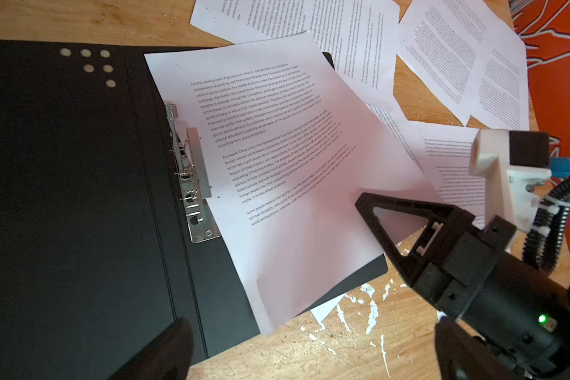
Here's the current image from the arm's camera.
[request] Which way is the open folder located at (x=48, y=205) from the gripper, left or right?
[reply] Left
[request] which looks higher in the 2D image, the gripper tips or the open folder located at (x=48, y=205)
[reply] The open folder located at (x=48, y=205)
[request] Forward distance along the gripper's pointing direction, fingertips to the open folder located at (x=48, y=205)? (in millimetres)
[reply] 125 millimetres
